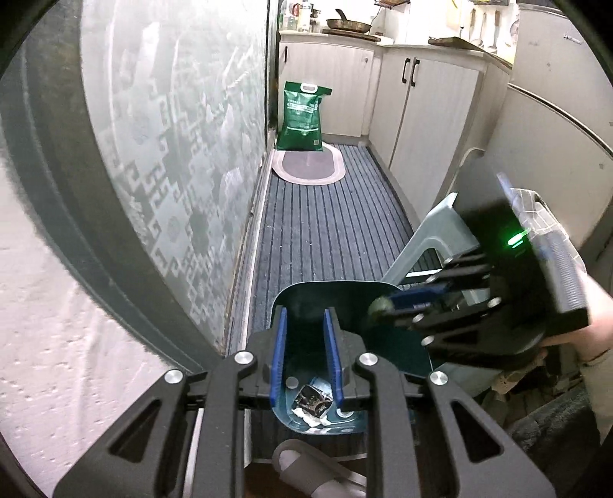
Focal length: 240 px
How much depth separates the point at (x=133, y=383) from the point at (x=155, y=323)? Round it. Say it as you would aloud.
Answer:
Seven centimetres
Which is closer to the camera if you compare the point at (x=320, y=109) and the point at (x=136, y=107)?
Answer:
The point at (x=136, y=107)
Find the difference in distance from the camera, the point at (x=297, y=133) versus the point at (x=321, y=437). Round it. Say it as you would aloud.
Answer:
Eighty centimetres
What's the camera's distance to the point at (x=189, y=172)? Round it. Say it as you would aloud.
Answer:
Twenty-six centimetres
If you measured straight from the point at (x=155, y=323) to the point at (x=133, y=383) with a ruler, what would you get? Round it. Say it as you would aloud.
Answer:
Eight centimetres
